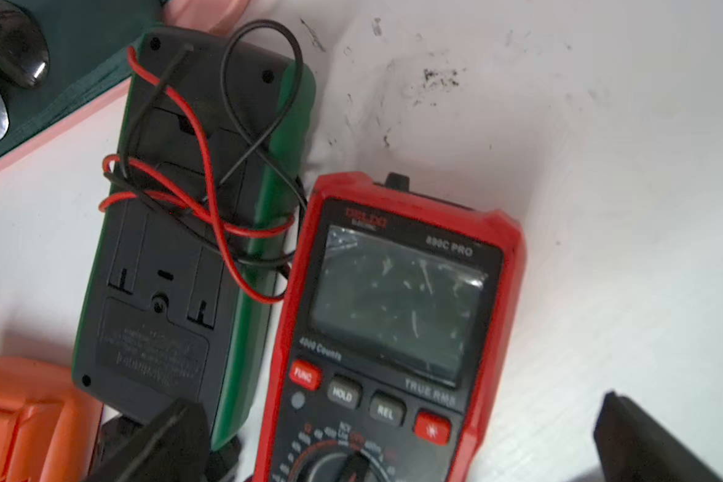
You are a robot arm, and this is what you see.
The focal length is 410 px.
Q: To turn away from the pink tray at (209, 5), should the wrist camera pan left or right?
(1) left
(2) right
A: (2)
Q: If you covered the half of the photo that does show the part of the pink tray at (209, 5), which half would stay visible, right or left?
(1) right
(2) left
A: (1)
